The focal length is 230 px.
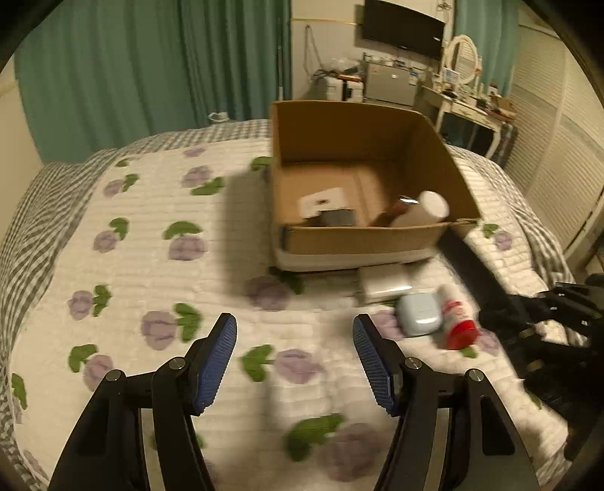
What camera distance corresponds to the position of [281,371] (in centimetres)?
18.7

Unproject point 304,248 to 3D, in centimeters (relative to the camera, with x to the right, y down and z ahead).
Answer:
(1.0, -0.8, 19.6)

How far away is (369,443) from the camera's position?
0.112 meters

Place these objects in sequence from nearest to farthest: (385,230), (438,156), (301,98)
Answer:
(385,230) → (438,156) → (301,98)

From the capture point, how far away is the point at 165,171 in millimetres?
322

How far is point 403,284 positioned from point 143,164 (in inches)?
17.63

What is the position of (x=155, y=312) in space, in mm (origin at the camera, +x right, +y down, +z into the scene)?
(-146, 57, 212)

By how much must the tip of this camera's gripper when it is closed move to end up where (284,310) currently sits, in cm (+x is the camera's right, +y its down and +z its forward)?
(-0.8, 1.9, 10.4)

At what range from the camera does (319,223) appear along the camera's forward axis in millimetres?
227

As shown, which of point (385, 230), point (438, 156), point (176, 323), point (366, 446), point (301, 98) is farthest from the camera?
point (301, 98)

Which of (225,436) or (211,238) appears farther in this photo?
(211,238)

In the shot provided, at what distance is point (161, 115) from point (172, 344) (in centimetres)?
171.5

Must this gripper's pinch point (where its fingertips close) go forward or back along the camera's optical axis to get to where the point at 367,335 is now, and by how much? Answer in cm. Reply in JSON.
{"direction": "back", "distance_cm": 3.3}

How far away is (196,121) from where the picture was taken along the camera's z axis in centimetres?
178.6

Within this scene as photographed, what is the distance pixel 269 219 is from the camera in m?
0.288

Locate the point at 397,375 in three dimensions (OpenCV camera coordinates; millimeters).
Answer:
(38, 42, 70)

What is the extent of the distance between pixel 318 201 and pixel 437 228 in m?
0.125

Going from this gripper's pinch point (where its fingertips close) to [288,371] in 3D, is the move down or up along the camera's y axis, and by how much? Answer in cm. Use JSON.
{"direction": "down", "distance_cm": 6.4}

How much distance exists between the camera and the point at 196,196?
0.300 meters

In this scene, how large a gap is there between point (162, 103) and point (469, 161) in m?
1.795

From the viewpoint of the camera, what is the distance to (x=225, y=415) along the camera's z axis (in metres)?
0.146

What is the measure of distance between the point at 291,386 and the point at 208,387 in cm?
12.0

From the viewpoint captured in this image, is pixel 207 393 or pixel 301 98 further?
pixel 301 98

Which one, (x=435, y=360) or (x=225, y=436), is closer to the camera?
(x=225, y=436)

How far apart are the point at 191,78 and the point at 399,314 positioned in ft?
7.442

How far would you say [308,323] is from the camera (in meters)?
0.229

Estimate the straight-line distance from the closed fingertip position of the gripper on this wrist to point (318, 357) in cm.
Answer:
9.5
